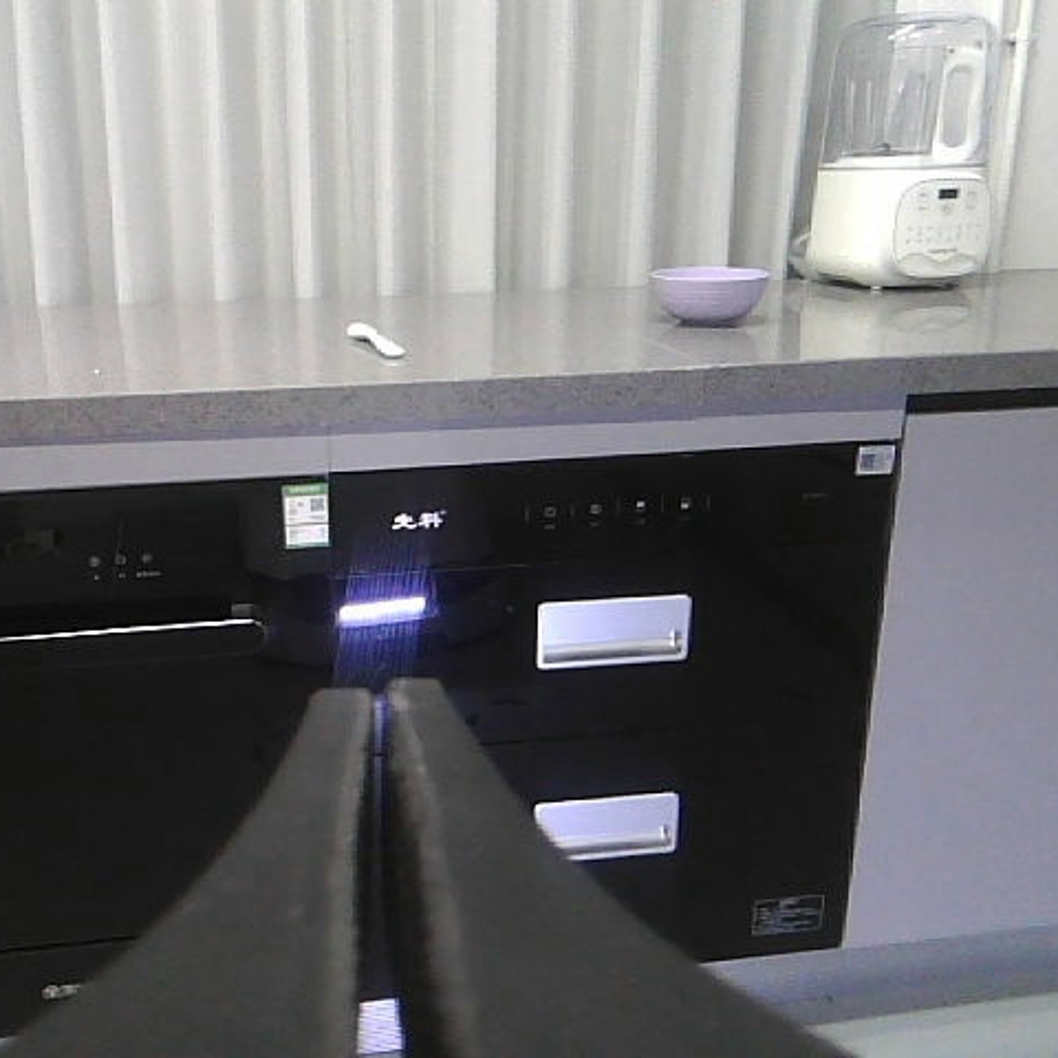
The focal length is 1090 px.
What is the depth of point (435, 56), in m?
1.58
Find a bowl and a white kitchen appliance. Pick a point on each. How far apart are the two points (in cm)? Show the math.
Bowl: pixel (706, 296), depth ≈ 124.9 cm
White kitchen appliance: pixel (902, 214), depth ≈ 147.8 cm
Gap in the image plane ≈ 36.2 cm
Depth gap = 147.8 - 124.9 = 22.9 cm
Distance = √(gap in the image plane² + depth gap²) = √(36.2² + 22.9²) = 42.8 cm
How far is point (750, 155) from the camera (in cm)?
169.9
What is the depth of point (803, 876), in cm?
127.4
